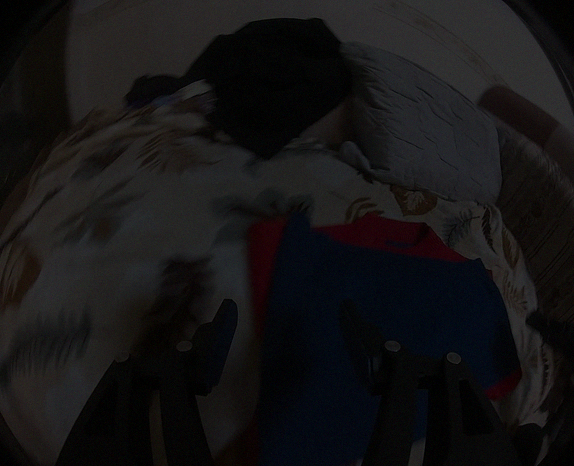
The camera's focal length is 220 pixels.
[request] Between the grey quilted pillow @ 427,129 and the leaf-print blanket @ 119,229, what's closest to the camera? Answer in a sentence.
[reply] When the grey quilted pillow @ 427,129 and the leaf-print blanket @ 119,229 are compared by distance to the camera, the closer is the leaf-print blanket.
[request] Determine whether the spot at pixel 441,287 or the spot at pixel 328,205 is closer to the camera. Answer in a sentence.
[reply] Looking at the spot at pixel 441,287 and the spot at pixel 328,205, what sits nearer the lens is the spot at pixel 441,287.
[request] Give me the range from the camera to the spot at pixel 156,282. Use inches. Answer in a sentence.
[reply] The camera is separated from the spot at pixel 156,282 by 7.1 inches.
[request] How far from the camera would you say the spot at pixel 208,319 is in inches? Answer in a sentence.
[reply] The estimated depth of the spot at pixel 208,319 from the camera is 7.1 inches.
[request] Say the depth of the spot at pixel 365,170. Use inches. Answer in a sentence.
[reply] From the viewpoint of this photo, the spot at pixel 365,170 is 15.7 inches away.
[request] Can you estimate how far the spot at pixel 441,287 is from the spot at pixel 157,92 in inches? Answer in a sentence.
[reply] In the real scene, the spot at pixel 157,92 and the spot at pixel 441,287 are separated by 31.9 inches, point to point.
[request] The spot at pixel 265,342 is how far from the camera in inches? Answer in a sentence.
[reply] Seen from the camera, the spot at pixel 265,342 lies at a depth of 6.2 inches.
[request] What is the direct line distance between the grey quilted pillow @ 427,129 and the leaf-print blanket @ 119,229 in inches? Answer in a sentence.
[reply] Measured point to point, the grey quilted pillow @ 427,129 and the leaf-print blanket @ 119,229 are 23.1 inches apart.
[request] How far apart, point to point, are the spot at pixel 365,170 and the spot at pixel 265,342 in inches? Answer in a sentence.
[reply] Between the spot at pixel 365,170 and the spot at pixel 265,342, the distance is 14.7 inches.
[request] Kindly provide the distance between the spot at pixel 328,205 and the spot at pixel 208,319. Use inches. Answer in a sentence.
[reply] As the crow flies, the spot at pixel 328,205 to the spot at pixel 208,319 is 9.4 inches.
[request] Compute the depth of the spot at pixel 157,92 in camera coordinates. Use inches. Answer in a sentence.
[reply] Looking through the camera, the spot at pixel 157,92 is about 17.7 inches away.
